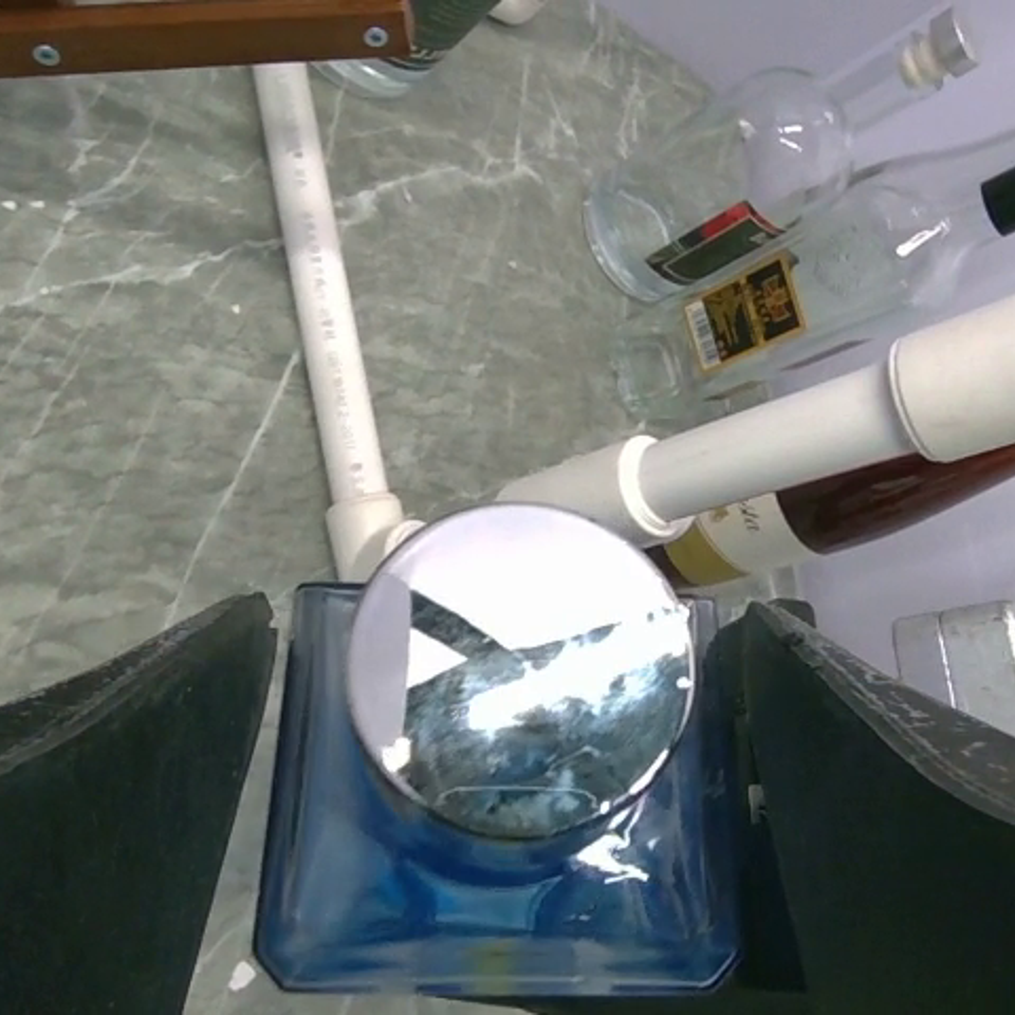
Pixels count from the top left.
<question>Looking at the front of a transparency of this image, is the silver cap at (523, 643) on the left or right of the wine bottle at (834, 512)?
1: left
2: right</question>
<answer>1</answer>
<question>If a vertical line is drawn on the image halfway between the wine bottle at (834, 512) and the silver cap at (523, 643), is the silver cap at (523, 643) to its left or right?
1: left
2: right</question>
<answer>1</answer>
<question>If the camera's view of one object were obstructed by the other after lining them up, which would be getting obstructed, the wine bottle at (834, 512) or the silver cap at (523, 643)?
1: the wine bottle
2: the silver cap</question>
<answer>1</answer>
